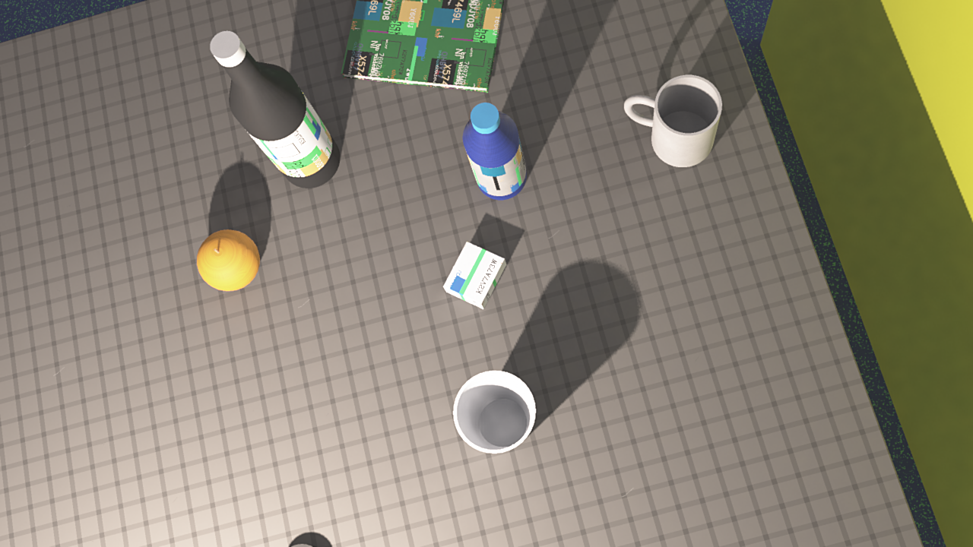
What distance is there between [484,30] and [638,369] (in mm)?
468

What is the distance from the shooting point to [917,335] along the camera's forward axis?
1589 millimetres

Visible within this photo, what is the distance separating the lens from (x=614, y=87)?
4.175 feet

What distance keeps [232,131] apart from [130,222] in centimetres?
17.2

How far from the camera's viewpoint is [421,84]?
1.303m

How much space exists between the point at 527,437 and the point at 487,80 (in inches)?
17.39

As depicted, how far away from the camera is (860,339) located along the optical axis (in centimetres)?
183.7

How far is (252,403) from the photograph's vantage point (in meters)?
1.218

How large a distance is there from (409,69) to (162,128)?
0.329 m

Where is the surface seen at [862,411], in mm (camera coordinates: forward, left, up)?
(1136, -413, -152)

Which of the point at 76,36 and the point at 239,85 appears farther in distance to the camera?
the point at 76,36

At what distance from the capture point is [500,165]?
3.755 ft

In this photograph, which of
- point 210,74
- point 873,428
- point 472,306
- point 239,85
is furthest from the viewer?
point 210,74

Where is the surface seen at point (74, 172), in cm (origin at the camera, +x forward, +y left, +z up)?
(132.7, 52.8, 13.0)

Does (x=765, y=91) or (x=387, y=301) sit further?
(x=765, y=91)

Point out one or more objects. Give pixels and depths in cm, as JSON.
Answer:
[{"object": "box", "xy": [475, 275], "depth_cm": 120.1}]

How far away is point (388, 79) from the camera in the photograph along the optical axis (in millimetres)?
1305

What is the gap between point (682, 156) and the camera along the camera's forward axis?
3.950ft
